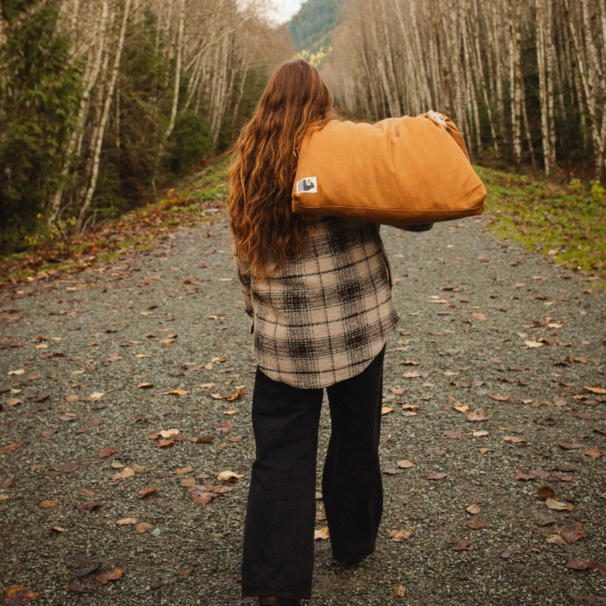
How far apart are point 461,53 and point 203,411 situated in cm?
3064

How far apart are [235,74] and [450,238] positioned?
1068 inches

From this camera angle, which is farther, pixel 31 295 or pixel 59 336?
pixel 31 295

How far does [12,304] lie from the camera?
24.6ft

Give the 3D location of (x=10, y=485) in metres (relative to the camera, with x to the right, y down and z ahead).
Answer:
(-1.77, 1.10, 3.41)

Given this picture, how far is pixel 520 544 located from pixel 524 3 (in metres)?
27.2

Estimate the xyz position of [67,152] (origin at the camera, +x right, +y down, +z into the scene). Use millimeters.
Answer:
(-4520, -2883, 10646)

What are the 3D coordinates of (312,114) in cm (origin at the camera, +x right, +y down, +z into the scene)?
(3, -66, 193)

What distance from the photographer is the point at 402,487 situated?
3289mm

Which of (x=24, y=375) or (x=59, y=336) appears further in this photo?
(x=59, y=336)

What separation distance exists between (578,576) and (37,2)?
11.4 meters

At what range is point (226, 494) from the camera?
329 centimetres

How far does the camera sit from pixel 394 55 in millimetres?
40642

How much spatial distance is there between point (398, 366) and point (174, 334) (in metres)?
2.58

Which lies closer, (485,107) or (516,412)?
(516,412)

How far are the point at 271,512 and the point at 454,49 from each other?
23.8 metres

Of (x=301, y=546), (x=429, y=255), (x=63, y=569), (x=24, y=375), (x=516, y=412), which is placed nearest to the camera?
(x=301, y=546)

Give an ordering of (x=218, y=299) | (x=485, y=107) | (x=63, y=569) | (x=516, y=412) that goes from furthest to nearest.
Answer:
(x=485, y=107) > (x=218, y=299) > (x=516, y=412) > (x=63, y=569)

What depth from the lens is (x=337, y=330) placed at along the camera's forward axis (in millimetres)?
2081

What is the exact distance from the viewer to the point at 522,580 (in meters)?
2.47

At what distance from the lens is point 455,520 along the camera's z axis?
2.94 metres

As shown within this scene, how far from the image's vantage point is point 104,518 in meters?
3.09

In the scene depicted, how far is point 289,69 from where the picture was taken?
198 centimetres
